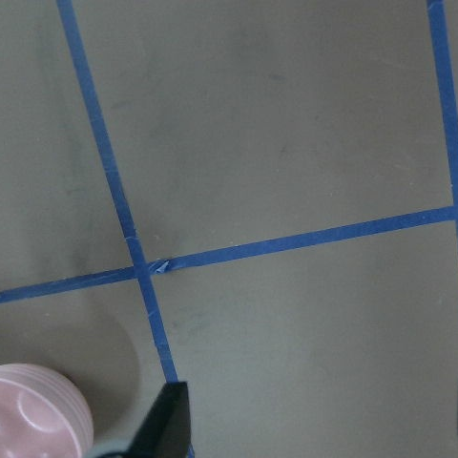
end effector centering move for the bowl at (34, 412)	Left by 22.5 centimetres, down by 11.5 centimetres.
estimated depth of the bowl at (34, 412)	36.8 centimetres.
